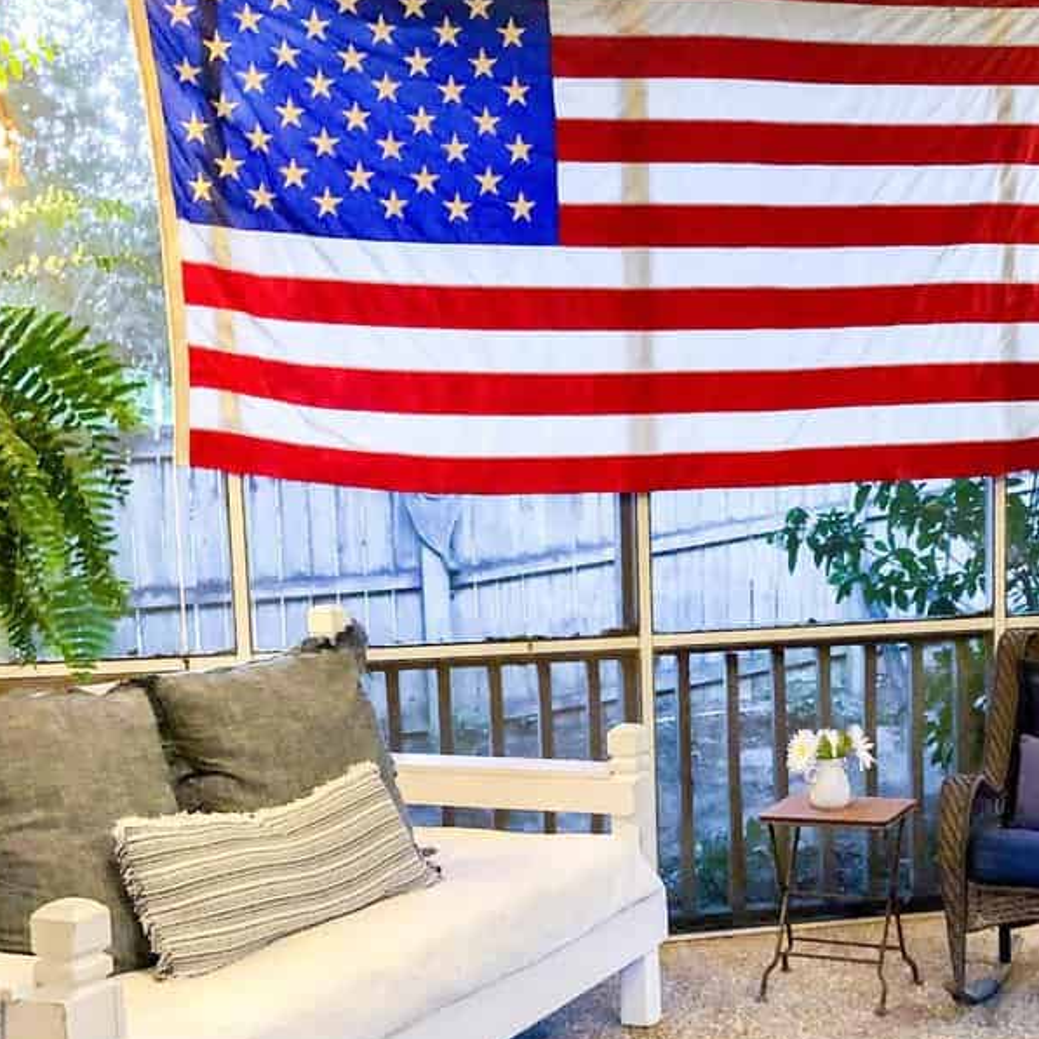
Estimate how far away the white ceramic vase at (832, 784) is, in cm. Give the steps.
Endpoints: (830, 760), (830, 810)
Actual size ≈ 12.7 cm
Size in the image = 810 − 760 = 50 px
Focal length ≈ 1650 px
Distance = focal length × actual size ÷ size in the image = 1650 × 12.7 ÷ 50 = 419.1 cm
